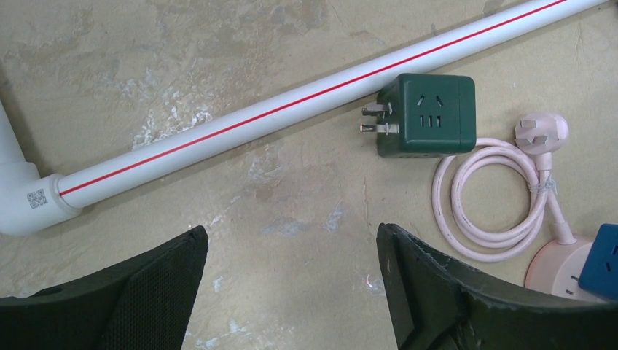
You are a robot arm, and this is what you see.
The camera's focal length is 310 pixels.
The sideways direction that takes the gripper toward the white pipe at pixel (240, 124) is left.
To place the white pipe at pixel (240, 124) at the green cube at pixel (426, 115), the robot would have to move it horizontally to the right in the image.
